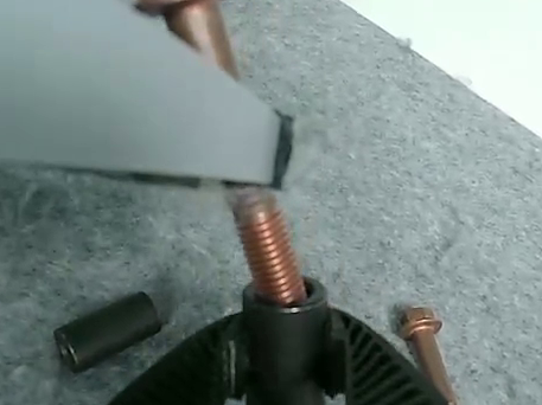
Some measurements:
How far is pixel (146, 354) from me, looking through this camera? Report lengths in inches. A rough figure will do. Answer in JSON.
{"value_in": 8}

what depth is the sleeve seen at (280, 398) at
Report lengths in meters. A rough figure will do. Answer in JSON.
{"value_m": 0.12}

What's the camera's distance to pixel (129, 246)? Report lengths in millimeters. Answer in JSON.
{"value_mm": 239}

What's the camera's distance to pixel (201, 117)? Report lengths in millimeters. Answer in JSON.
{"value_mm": 74}

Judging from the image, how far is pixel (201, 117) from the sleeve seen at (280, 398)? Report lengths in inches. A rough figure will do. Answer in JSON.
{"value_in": 3}

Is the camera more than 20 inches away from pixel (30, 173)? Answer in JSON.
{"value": false}

